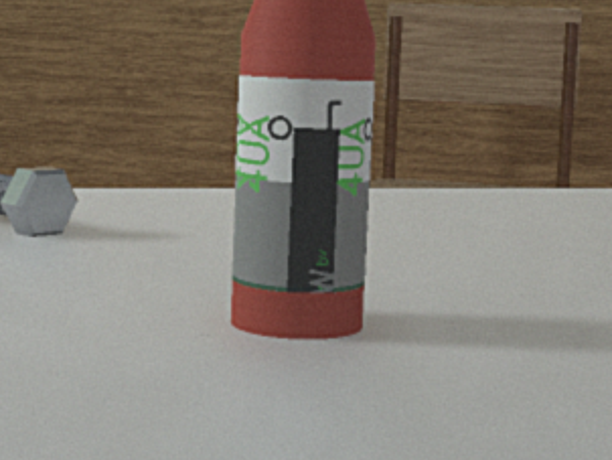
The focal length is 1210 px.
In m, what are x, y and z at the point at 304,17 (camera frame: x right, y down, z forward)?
(0.000, -0.067, 0.377)

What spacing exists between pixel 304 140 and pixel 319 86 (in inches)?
0.70

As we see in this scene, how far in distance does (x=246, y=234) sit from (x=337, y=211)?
0.101 ft

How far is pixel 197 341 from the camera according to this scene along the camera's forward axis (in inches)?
15.04

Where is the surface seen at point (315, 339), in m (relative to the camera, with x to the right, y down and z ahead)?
(0.003, 0.035, 0.391)

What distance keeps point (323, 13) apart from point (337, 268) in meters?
0.08

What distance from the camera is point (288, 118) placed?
0.38m

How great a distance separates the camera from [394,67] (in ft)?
8.72

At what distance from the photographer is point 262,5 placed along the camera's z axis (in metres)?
0.39

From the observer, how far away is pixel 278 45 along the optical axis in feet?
1.24

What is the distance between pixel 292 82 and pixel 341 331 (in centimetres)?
8.2

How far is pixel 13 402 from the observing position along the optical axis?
310 mm

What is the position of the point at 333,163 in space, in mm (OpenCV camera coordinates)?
(9, -21, 384)

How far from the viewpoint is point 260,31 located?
1.256 ft

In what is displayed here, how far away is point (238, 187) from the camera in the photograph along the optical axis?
0.40 m

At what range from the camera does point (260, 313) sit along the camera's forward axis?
0.39 meters
